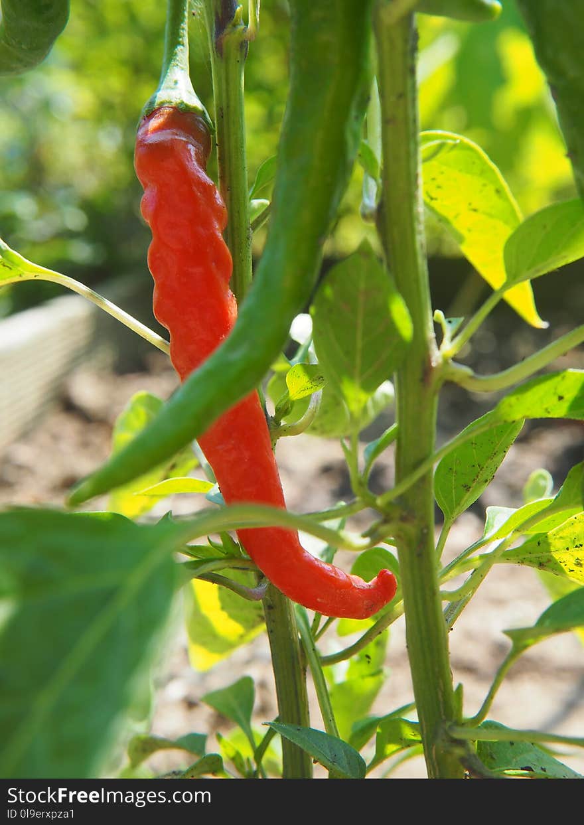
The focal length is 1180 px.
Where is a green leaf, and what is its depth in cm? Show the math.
Location: (474, 210)
Endpoints: (435, 131), (533, 326)
Apparent size = sqrt((533 - 435)^2 + (326 - 131)^2) = 218 px
True size: about 4.9 cm
Depth = focal length * true size / apparent size = 1180 * 4.9 / 218 = 26.5 cm
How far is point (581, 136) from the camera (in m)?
0.214
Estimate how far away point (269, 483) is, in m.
0.265
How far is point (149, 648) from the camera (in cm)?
18.7
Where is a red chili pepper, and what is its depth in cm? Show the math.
Location: (197, 338)
Endpoints: (148, 119), (325, 614)
Apparent size = sqrt((325 - 148)^2 + (614 - 119)^2) = 526 px
True size: about 11.6 cm
Depth = focal length * true size / apparent size = 1180 * 11.6 / 526 = 26.0 cm
